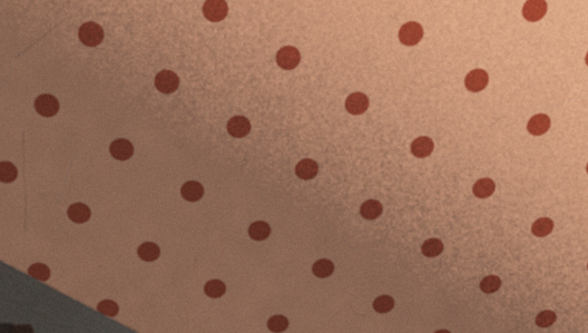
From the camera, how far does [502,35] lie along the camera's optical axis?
29.1cm

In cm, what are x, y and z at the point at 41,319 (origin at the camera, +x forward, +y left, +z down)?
(78.8, 23.9, 14.4)

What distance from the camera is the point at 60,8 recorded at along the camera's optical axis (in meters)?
0.27

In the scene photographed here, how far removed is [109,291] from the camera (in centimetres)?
31.3

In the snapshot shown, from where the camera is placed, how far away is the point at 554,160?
0.31 meters

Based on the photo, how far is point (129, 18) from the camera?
0.27 metres

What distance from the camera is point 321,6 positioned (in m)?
0.28

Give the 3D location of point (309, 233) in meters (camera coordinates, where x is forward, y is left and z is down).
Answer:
(0.313, -0.005, 0.025)

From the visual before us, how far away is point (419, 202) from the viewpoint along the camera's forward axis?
0.31 metres

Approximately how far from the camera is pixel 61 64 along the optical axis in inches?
10.92

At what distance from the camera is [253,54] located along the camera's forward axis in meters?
0.28
